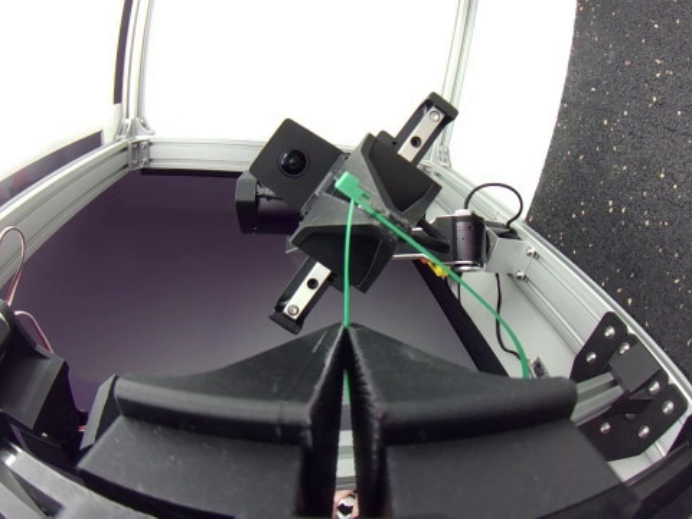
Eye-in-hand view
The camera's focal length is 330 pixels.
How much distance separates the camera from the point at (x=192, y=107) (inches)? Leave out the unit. 25.0
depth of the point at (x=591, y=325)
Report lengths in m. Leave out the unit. 0.306
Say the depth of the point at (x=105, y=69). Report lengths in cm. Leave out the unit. 46.2
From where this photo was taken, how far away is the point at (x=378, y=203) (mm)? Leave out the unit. 106
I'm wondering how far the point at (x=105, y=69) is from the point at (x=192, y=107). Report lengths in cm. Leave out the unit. 23.6
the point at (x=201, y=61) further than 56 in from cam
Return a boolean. False
